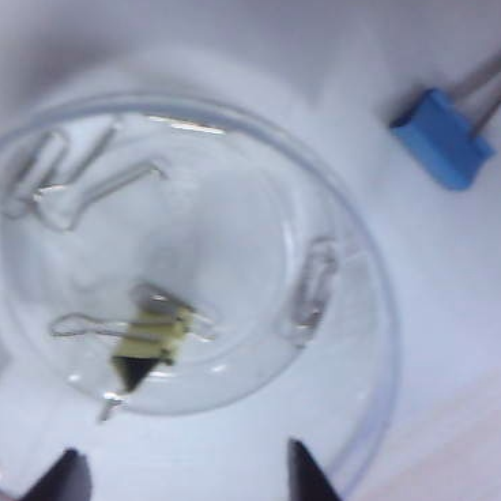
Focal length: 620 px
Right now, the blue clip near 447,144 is 11 centimeters from the gripper tips.
